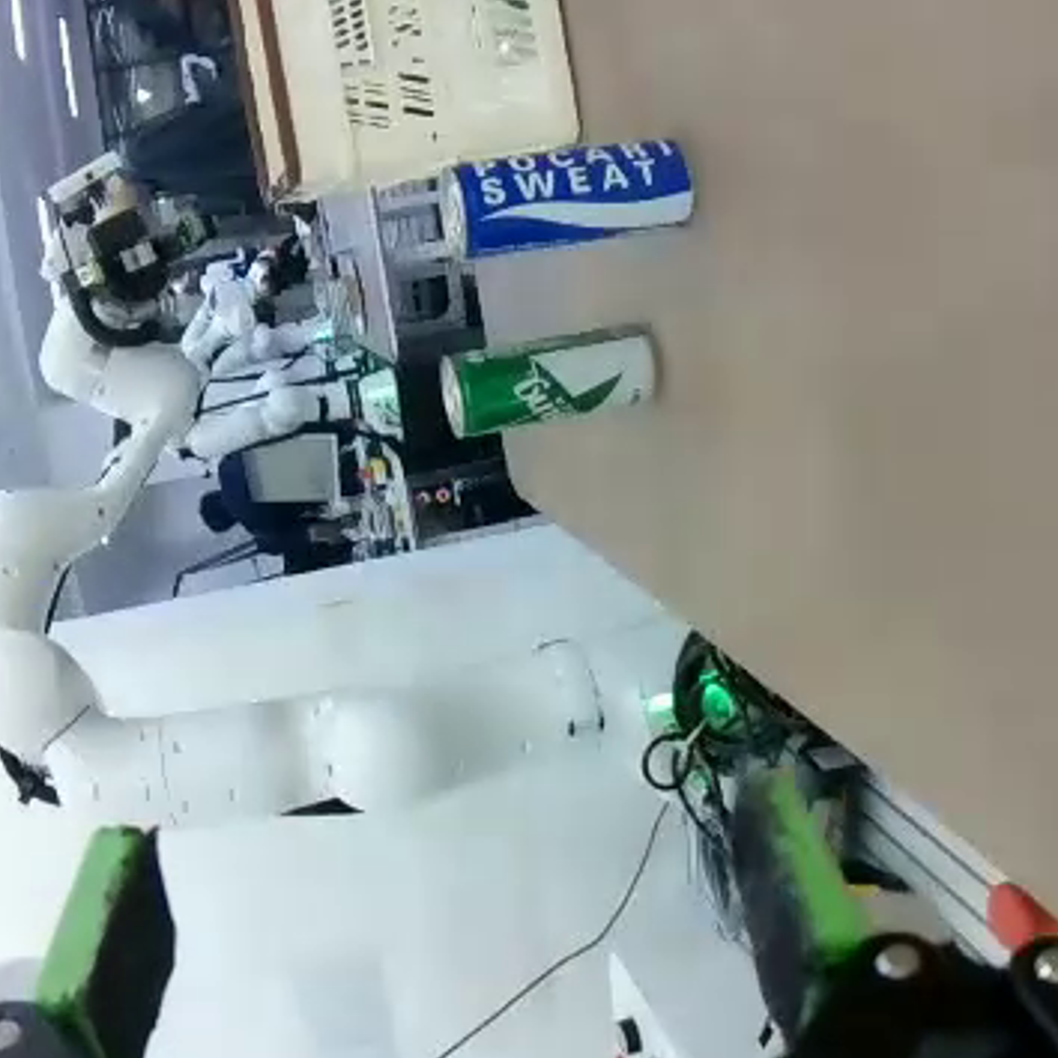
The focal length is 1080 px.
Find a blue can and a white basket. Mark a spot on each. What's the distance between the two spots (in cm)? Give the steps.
Blue can: at (569, 195), depth ~ 55.3 cm
White basket: at (404, 40), depth ~ 67.0 cm
Gap across the image ~ 17.6 cm
Depth gap = 67.0 - 55.3 = 11.7 cm
Straight-line distance = sqrt(gap across the image**2 + depth gap**2) = sqrt(17.6**2 + 11.7**2) = 21.1 cm
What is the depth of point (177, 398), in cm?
113.4
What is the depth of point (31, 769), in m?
0.96
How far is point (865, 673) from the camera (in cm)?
49.5
